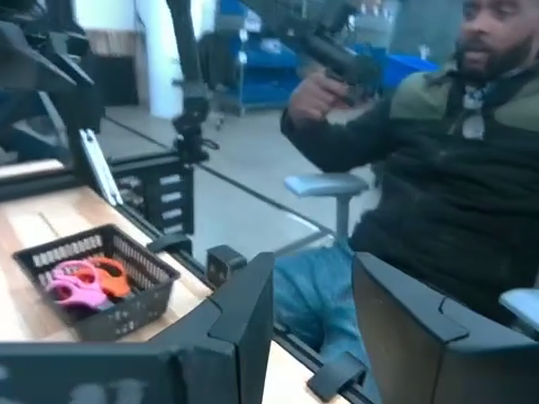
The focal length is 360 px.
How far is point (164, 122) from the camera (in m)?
3.699
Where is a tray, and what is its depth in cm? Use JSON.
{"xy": [101, 241], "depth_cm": 45.8}
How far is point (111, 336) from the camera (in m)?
0.352
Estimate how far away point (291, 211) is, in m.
2.399
